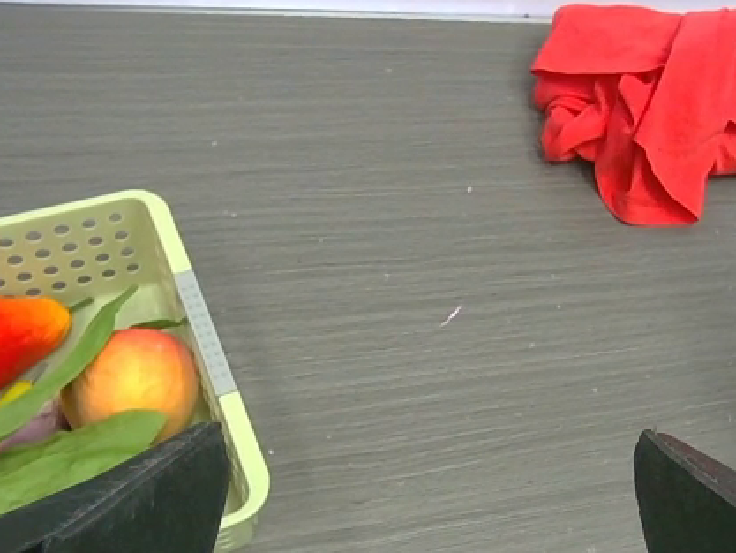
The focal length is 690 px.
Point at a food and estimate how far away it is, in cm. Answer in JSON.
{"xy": [143, 368], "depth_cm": 36.1}
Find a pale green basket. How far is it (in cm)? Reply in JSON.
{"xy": [105, 244], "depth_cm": 41.5}
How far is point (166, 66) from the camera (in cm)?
56.3
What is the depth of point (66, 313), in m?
0.42
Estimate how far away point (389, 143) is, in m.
0.56
